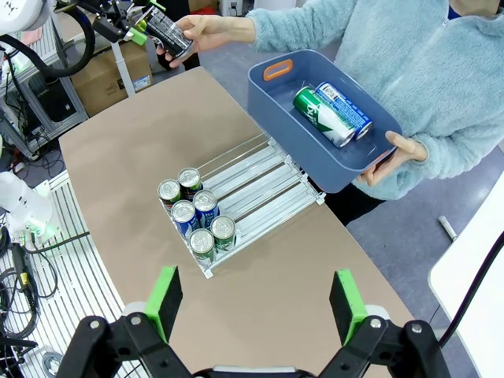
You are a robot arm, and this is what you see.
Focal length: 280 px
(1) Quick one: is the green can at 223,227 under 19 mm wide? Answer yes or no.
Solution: no
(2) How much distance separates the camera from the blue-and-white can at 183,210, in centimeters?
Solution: 58.8 cm
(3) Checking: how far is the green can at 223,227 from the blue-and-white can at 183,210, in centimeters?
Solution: 9.3 cm
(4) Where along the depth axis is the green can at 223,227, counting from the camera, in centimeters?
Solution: 58.1 cm
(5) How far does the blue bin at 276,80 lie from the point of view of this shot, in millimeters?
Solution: 567 mm
